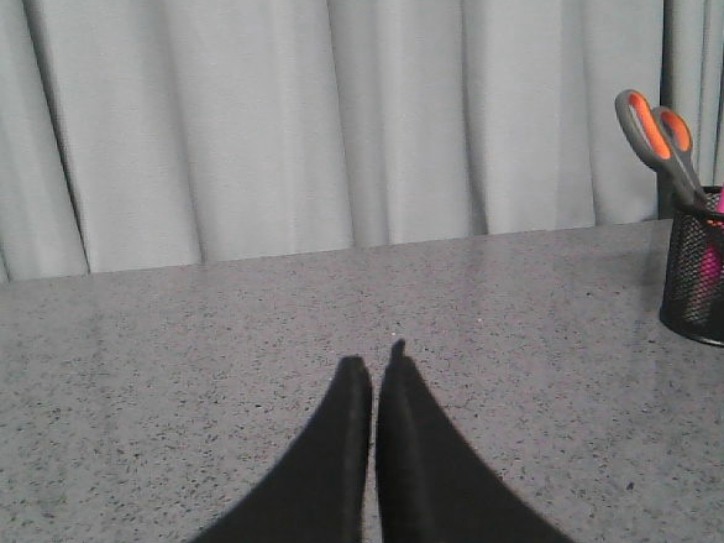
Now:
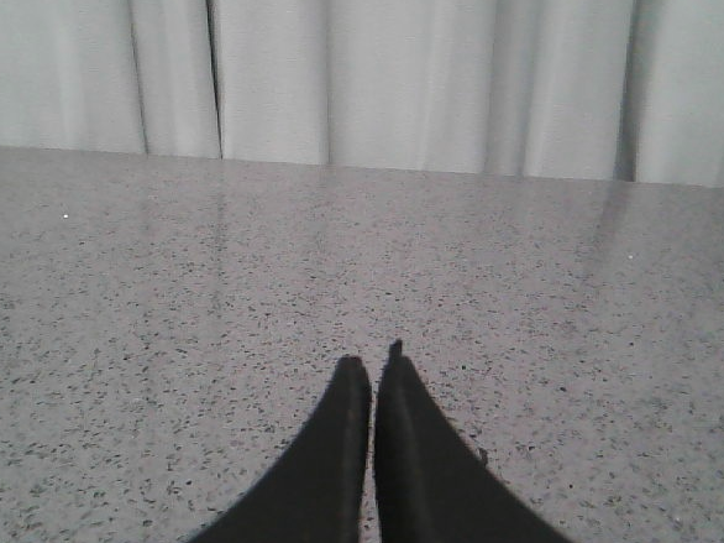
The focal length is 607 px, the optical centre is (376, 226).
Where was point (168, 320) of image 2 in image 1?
[35, 484]
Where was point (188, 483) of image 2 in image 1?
out of view
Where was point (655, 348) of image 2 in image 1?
[497, 416]
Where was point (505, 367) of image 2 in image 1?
hidden
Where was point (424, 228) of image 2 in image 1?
[295, 321]
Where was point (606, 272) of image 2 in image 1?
[459, 341]
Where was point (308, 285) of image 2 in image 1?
[179, 411]
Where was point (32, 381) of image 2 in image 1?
out of view
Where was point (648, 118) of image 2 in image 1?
[489, 177]
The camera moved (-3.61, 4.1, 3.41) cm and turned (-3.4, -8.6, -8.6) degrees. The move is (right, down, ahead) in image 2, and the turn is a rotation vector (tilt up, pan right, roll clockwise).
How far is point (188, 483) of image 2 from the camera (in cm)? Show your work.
Same point in image 1: out of view, so can't triangulate
Depth by eye ≈ 21.7 cm
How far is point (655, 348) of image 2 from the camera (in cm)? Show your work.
Same point in image 1: (497, 416)
Lens distortion: small
Without the rotation = (497, 416) rotated by (3.4, 8.6, 8.6) degrees = (564, 407)
Disparity in x = 564 - 655 = -91 px
Pixels from centre = 564 - 376 = 188 px
Depth = (focal length * move right - pixels from centre * move ahead) / disparity = (607 * (-3.61) - 188 * 3.41) / (-91) = (-2191.27 - 641.08) / (-91) = -2832.35 / (-91) = 31.1 cm
